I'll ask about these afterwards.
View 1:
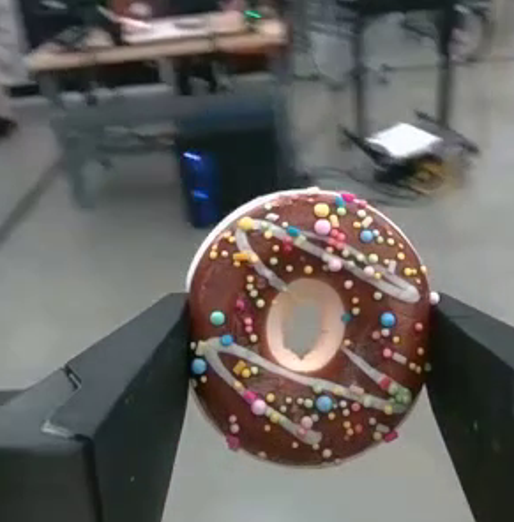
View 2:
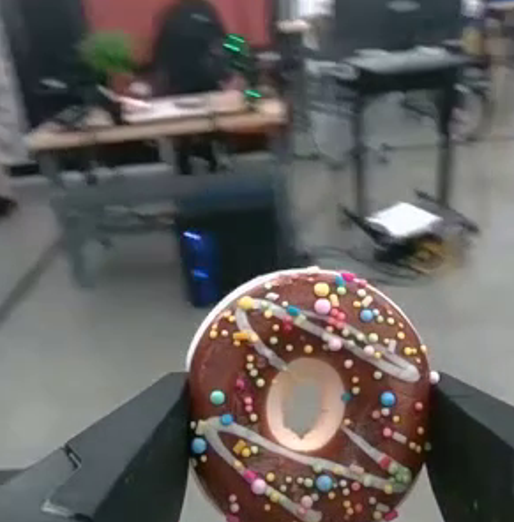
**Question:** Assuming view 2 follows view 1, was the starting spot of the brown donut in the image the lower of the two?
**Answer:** No.

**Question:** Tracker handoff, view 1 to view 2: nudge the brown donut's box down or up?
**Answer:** Down.

